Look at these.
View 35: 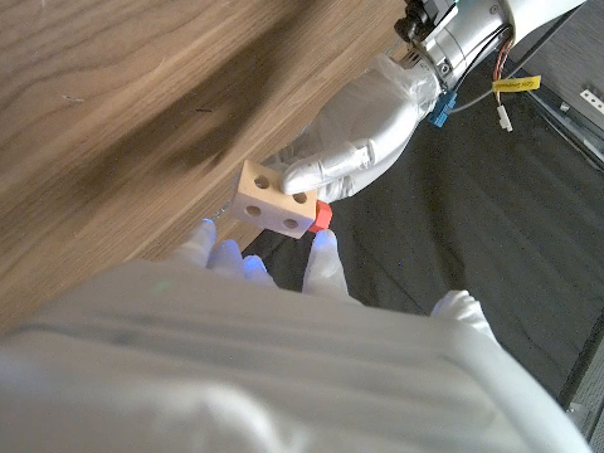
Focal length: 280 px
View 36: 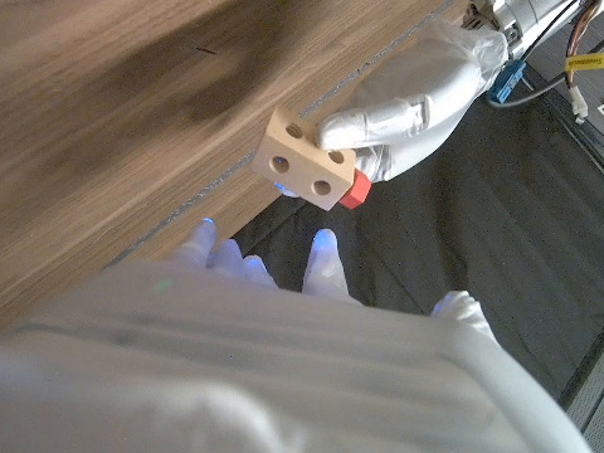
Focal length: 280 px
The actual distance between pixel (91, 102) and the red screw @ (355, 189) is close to 20 centimeters.
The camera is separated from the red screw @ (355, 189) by 19 centimeters.
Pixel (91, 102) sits 20 centimeters from the camera.
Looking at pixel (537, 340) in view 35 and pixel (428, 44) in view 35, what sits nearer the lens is pixel (428, 44) in view 35.
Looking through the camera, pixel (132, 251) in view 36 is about 39 centimeters away.
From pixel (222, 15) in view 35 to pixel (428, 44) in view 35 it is 19 centimeters.
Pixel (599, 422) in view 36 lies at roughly 130 centimeters from the camera.
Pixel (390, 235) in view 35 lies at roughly 78 centimeters from the camera.
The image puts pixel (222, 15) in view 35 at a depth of 23 centimeters.
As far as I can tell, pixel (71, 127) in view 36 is 21 centimeters from the camera.
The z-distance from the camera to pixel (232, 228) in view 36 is 63 centimeters.
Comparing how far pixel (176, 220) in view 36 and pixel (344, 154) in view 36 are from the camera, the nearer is pixel (344, 154) in view 36.
